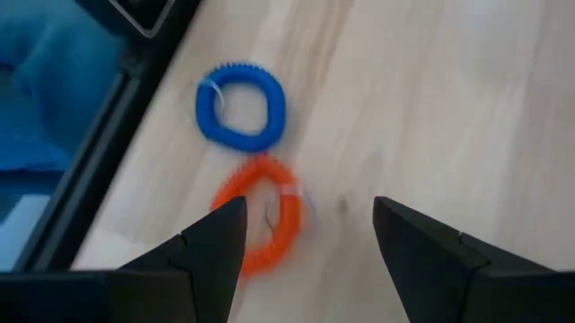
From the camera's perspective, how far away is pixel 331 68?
15.6 cm

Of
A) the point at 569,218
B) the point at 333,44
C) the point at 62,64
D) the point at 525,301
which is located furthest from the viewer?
the point at 62,64

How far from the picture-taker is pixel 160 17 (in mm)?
164

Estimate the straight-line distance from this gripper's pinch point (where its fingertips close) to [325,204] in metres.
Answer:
0.030

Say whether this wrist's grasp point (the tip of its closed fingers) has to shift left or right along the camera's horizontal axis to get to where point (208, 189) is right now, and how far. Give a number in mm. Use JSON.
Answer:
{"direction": "left", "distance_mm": 50}

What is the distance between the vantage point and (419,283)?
3.05 inches

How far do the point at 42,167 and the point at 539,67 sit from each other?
26.52 inches

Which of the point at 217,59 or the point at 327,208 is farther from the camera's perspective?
the point at 217,59

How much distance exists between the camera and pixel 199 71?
0.171 meters

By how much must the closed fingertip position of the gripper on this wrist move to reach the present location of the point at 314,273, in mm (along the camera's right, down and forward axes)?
(2, 33, 21)

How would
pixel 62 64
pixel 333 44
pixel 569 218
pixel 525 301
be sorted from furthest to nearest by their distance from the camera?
pixel 62 64 > pixel 333 44 > pixel 569 218 > pixel 525 301

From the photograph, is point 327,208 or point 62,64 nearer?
point 327,208

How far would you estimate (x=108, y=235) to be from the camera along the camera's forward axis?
0.503 feet

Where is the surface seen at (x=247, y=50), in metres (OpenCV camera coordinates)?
(-0.023, -0.063, 0.168)

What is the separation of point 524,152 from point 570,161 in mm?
18

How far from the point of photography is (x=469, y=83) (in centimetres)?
14.1

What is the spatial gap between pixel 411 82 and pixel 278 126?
0.232ft

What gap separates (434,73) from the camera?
0.477ft

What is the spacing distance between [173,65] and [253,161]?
3.25 inches

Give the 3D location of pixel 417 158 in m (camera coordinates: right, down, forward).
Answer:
(0.061, -0.001, 0.136)

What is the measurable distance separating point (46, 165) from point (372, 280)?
1.956 feet

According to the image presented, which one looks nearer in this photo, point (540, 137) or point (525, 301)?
point (525, 301)

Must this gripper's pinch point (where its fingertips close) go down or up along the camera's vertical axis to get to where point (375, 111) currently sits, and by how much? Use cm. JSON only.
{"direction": "up", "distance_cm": 4.2}

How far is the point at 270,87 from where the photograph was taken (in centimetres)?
15.2

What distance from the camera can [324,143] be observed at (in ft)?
0.478

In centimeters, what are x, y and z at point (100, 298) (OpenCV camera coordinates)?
(-2.2, 1.7, 3.5)

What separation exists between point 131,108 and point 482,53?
192 mm
